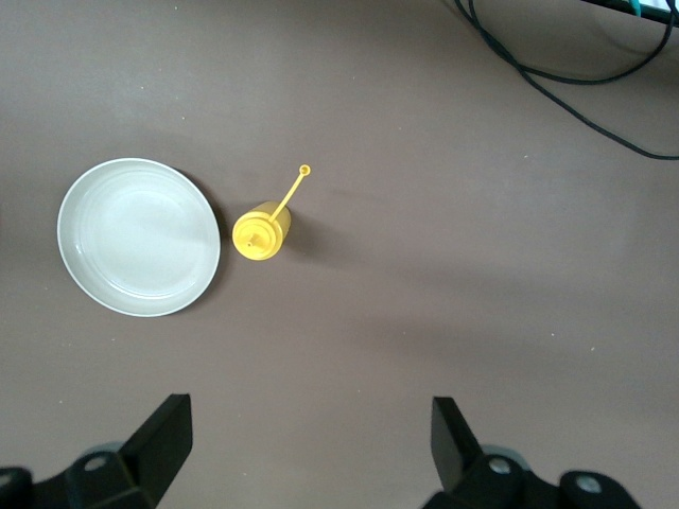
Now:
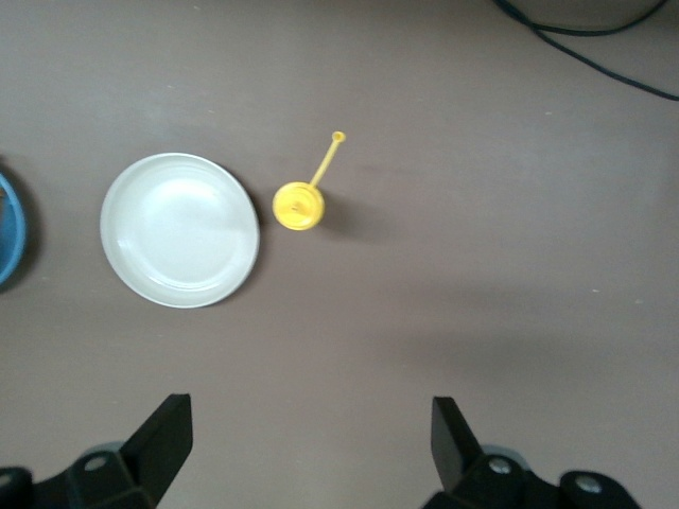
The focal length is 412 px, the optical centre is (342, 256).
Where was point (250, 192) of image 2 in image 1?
[216, 205]
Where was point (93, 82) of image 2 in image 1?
[60, 73]
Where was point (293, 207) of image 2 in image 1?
[251, 239]
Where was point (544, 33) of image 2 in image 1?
[530, 76]
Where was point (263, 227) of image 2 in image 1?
[226, 241]
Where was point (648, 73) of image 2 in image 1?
[627, 128]
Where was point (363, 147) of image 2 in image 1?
[336, 171]
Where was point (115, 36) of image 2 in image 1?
[86, 28]
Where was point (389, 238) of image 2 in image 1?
[355, 264]
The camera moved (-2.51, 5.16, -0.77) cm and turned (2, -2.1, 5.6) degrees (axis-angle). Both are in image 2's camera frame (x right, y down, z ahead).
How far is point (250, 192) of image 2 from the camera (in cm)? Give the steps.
Match in image 1: (216, 205)
Lens distortion: small
With the camera's turn undone = (216, 205) rotated by (-2, 2.1, -5.6) degrees = (229, 232)
Disparity in y = 232 - 192 = 40 px
Pixels from centre = 232 - 256 = -24 px
Depth = (focal length · move down - pixels from centre · move ahead) / disparity = (412 · 5.16 - (-24) · (-0.77)) / 40 = (2125.92 - 18.48) / 40 = 2107.44 / 40 = 52.7 cm
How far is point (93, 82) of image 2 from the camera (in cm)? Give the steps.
Match in image 1: (60, 73)
Lens distortion: small
With the camera's turn undone = (60, 73) rotated by (-2, 2.1, -5.6) degrees = (70, 121)
Disparity in y = 121 - 82 = 39 px
Pixels from centre = 121 - 256 = -135 px
Depth = (focal length · move down - pixels from centre · move ahead) / disparity = (412 · 5.16 - (-135) · (-0.77)) / 39 = (2125.92 - 103.95) / 39 = 2021.97 / 39 = 51.8 cm
